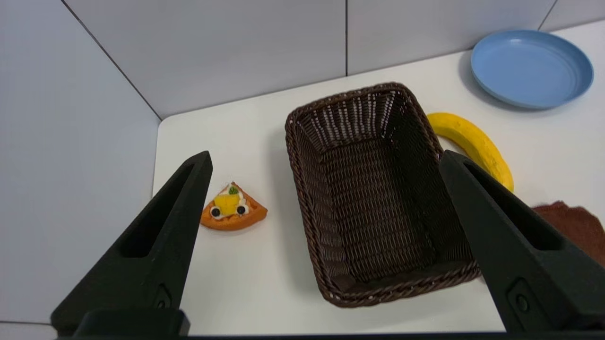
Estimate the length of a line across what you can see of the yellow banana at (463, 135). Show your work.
True span: about 15.2 cm
Opposite edges: (434, 113), (510, 172)
Span in pixels = sqrt((510 - 434)^2 + (172 - 113)^2) = 96 px
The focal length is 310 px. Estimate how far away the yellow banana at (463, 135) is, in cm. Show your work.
Distance = focal length * true span / span in pixels = 310 * 15.2 / 96 = 49.1 cm
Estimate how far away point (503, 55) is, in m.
0.62
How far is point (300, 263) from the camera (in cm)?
46.1
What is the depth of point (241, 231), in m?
0.50
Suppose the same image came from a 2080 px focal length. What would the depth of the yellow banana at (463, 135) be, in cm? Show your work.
Distance = focal length * true span / span in pixels = 2080 * 15.2 / 96 = 329.3 cm
